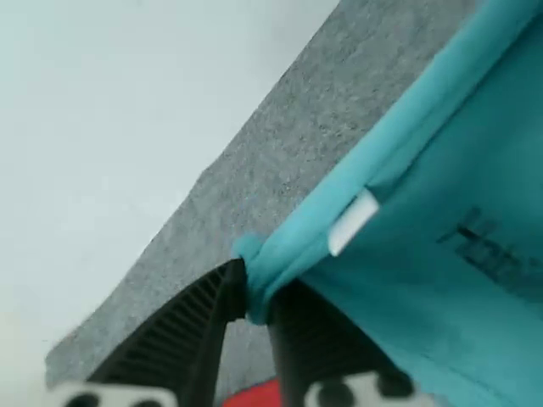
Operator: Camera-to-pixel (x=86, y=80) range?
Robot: about 29.9 cm
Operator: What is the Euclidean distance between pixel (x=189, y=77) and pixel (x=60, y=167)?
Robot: about 13.5 cm
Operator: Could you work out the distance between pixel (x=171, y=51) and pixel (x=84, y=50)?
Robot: about 6.5 cm
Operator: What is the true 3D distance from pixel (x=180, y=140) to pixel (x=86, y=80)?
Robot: about 9.4 cm
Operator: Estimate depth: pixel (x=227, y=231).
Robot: about 37.4 cm
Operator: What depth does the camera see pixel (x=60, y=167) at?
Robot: about 33.1 cm
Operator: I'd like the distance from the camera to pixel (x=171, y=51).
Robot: about 31.5 cm
